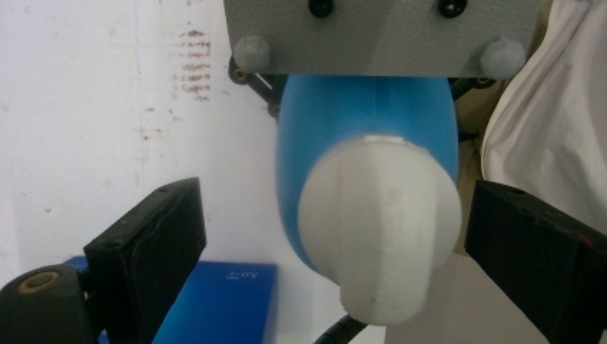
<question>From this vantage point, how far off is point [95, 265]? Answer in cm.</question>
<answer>6.2 cm.</answer>
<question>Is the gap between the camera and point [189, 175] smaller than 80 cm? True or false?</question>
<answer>True.</answer>
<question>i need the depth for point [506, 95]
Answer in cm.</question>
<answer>40.3 cm.</answer>
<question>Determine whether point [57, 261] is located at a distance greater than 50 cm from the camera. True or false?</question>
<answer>False.</answer>
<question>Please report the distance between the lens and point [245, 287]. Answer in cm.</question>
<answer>31.9 cm.</answer>
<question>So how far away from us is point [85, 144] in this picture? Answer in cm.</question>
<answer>34.5 cm.</answer>
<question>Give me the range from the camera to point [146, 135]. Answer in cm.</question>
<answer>34.3 cm.</answer>
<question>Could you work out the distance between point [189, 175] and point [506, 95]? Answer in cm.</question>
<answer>41.0 cm.</answer>
